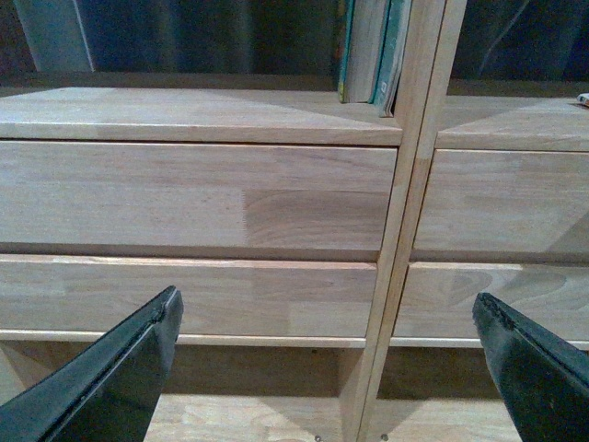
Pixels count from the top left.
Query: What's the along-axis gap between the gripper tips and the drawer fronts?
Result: About 0.299 m
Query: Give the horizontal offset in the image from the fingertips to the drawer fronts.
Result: Left: 0.132 m
